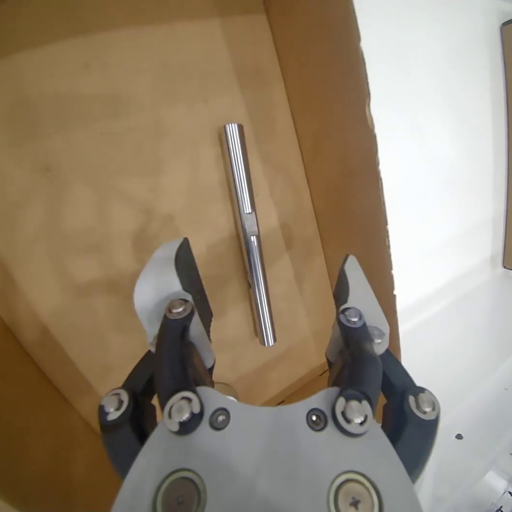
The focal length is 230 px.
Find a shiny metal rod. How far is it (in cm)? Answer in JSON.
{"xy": [235, 153], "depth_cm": 14.3}
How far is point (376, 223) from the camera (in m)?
0.13
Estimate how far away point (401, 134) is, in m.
0.20
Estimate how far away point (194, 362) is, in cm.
7.6
